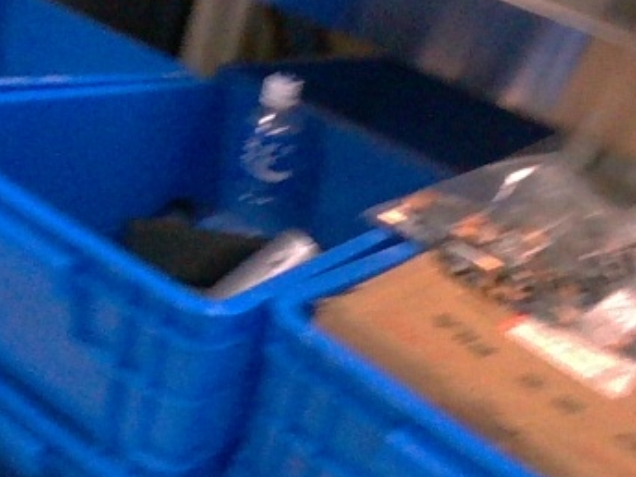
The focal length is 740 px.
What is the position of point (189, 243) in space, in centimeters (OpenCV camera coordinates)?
(-11.6, 0.6, 67.8)

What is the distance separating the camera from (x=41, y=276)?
0.47 m

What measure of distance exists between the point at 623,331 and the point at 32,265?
1.348 feet

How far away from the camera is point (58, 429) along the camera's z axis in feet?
1.69

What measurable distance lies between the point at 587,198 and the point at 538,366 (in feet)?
0.71

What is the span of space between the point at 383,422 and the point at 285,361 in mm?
71

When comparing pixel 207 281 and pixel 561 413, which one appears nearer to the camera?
pixel 561 413

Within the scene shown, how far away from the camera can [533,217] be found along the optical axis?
2.017ft

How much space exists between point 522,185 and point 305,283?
0.888 ft

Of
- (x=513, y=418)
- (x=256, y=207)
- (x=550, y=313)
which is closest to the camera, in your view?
(x=513, y=418)

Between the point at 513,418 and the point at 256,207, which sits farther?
the point at 256,207

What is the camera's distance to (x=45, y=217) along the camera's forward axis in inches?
17.89

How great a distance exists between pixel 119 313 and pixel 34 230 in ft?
0.24

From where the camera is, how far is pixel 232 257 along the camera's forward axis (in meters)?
0.70

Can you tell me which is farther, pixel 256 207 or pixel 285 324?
pixel 256 207

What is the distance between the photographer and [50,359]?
50.2 cm

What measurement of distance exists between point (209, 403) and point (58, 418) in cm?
13.5

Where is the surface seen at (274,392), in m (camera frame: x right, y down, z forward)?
(-0.027, 0.097, 0.453)

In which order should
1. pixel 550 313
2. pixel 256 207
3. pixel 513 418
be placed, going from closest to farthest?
pixel 513 418, pixel 550 313, pixel 256 207

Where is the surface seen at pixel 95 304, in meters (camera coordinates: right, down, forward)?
(-0.138, 0.042, 0.458)

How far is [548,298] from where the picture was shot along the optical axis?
21.72 inches

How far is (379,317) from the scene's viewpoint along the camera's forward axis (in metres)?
0.46

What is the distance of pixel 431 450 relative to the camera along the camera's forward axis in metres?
0.39
